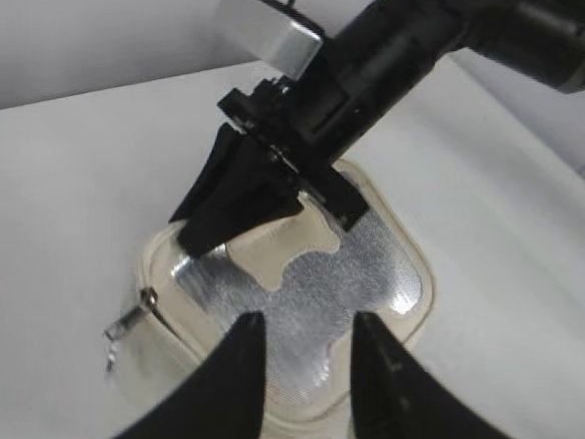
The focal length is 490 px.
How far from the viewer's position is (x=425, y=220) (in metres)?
0.599

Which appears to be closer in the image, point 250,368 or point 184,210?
point 250,368

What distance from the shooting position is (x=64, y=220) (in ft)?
1.425

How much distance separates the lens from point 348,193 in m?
0.266

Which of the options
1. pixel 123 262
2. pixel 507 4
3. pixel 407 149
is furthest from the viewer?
pixel 407 149

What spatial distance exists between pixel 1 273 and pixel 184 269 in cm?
19.4

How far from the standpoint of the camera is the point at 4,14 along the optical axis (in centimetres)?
43.8

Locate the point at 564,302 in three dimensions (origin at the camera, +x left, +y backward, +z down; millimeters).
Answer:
(-327, -598, 99)

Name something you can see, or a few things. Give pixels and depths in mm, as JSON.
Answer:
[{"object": "bag", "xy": [377, 279], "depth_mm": 332}]

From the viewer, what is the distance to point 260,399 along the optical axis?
11.0 centimetres

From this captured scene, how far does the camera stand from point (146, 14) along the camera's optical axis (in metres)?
0.539

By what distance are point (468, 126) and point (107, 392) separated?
630mm

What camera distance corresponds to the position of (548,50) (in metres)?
0.266

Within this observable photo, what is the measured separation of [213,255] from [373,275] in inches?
4.29

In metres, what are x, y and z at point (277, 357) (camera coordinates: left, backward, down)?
(0.008, -0.277, 0.077)

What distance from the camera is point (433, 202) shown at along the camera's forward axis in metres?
0.624

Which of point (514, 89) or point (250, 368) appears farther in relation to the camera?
point (514, 89)

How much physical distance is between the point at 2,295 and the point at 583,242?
694 mm
